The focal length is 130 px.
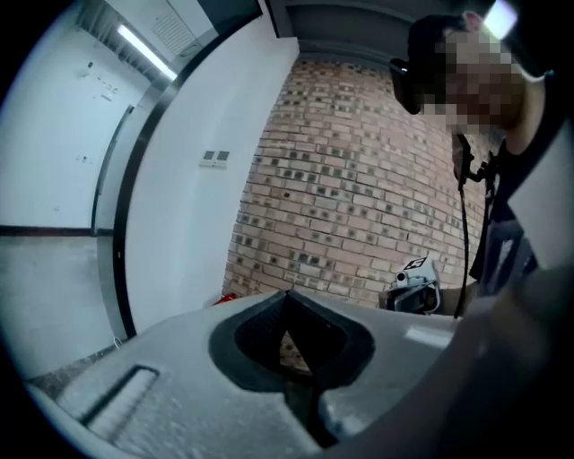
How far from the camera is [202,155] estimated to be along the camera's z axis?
1.922ft

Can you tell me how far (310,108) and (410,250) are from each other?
1.036m

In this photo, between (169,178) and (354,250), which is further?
(354,250)

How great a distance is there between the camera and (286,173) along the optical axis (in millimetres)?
708

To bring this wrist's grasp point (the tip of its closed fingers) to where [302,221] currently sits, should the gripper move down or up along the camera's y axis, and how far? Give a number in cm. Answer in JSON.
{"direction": "up", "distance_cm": 7.6}

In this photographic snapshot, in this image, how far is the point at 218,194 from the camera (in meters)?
0.632

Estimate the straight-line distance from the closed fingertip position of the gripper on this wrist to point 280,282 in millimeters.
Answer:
637

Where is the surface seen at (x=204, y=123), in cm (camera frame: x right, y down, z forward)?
(-41.3, -51.2, 51.1)

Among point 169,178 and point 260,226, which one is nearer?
point 169,178

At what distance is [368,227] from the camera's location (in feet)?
2.054

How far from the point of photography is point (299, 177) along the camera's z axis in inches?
27.35

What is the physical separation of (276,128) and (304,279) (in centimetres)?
89.7

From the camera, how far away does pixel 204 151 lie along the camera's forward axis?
589 mm

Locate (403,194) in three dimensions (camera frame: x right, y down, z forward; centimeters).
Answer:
(62.9, -17.6, 59.4)

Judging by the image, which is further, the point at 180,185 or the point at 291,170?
the point at 291,170

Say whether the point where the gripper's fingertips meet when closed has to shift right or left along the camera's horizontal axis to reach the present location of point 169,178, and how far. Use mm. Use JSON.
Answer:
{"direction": "left", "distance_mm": 518}

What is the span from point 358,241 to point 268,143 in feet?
2.449

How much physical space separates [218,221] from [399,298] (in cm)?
75.0

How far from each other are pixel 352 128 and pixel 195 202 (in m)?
0.970

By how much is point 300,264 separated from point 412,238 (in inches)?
24.85

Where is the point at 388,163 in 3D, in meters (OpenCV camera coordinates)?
(0.564, -0.350, 0.610)

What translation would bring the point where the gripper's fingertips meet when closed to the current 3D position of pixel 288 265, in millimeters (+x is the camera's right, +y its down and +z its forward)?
(-3, 153, 580)

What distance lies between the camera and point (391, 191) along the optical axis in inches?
23.87

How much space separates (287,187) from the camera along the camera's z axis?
704 mm

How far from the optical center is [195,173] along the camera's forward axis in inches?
22.89
